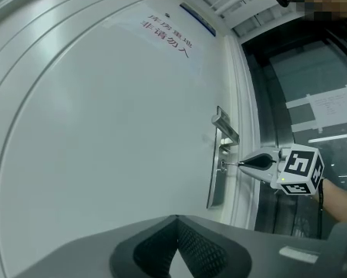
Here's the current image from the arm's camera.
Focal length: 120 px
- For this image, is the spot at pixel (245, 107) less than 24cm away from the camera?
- No.
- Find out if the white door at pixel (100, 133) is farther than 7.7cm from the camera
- Yes.
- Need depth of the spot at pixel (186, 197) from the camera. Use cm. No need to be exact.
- It's roughly 24cm from the lens.
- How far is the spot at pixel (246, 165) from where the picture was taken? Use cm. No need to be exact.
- About 27cm from the camera.
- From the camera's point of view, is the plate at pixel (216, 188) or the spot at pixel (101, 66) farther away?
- Farther: the plate at pixel (216, 188)
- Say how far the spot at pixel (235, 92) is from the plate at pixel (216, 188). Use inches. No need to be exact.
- About 17in.
